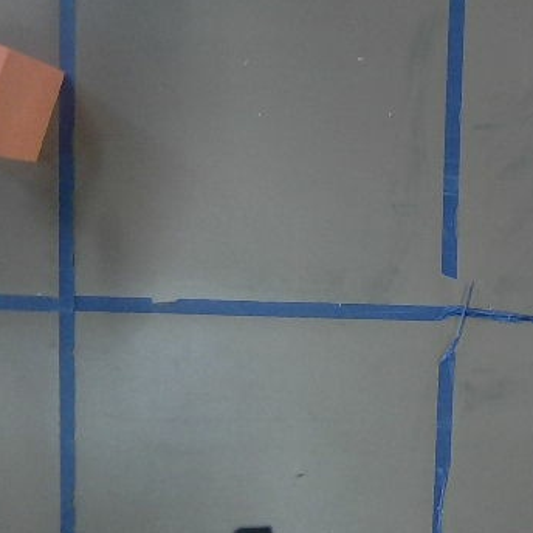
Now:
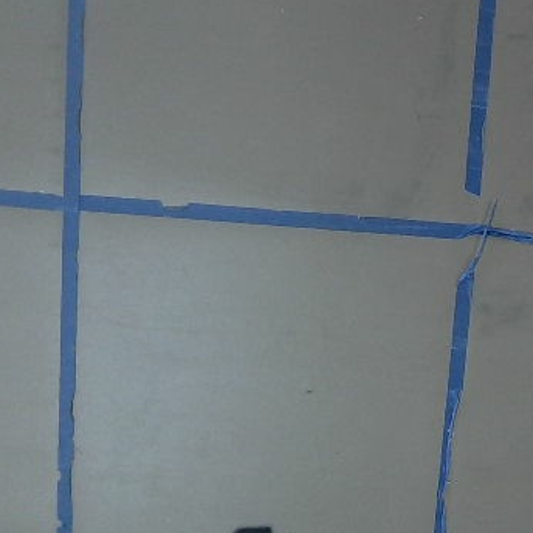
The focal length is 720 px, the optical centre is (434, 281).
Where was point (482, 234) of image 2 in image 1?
[461, 315]
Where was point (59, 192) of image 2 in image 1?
[55, 294]
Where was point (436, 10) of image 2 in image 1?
[405, 105]
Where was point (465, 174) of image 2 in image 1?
[441, 258]
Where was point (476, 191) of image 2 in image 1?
[452, 274]
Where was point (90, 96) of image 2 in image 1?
[81, 203]
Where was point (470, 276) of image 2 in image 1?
[451, 356]
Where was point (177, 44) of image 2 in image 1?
[161, 150]
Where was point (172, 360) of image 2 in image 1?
[167, 450]
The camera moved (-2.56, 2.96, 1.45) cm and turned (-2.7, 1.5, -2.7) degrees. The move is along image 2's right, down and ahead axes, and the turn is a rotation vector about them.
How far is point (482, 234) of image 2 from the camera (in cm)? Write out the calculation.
Match in image 1: (461, 315)
Lens distortion: small
Without the rotation = (461, 315) rotated by (2.7, -1.5, 2.7) degrees = (441, 282)
Disparity in y = 282 − 234 = 48 px
Pixels from centre = 282 − 281 = 1 px
Depth = (focal length × move down − pixels from centre × move ahead) / disparity = (720 × 2.96 − 1 × 1.45) / 48 = (2131.2 − 1.45) / 48 = 2129.75 / 48 = 44.4 cm
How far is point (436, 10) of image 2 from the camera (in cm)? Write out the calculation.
Match in image 1: (405, 105)
Lens distortion: small
Without the rotation = (405, 105) rotated by (2.7, -1.5, 2.7) degrees = (395, 67)
Disparity in y = 67 − 10 = 57 px
Pixels from centre = 67 − 281 = -214 px
Depth = (focal length × move down − pixels from centre × move ahead) / disparity = (720 × 2.96 − (-214) × 1.45) / 57 = (2131.2 − (-310.3)) / 57 = 2441.5 / 57 = 42.8 cm
